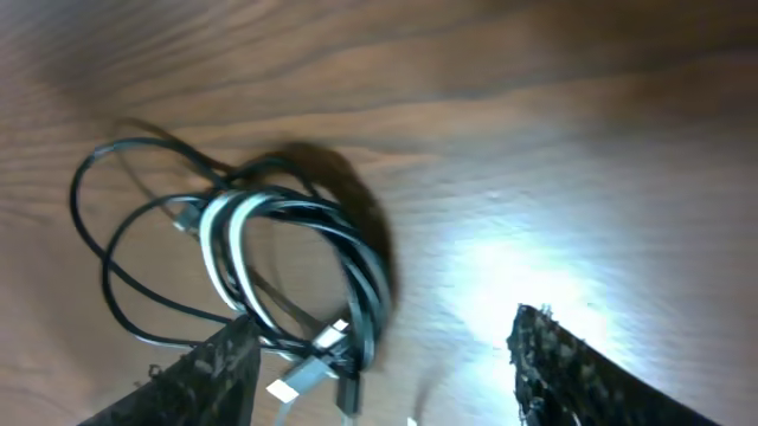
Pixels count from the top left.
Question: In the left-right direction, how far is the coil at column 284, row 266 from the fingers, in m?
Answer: Left by 0.052m.

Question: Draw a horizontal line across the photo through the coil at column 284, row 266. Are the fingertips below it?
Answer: Yes.

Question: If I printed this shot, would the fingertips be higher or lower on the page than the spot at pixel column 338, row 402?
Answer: Higher.

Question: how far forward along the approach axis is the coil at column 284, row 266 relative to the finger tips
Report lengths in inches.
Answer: Approximately 4.4in.

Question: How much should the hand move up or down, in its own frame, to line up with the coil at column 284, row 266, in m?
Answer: Down by 0.048m.

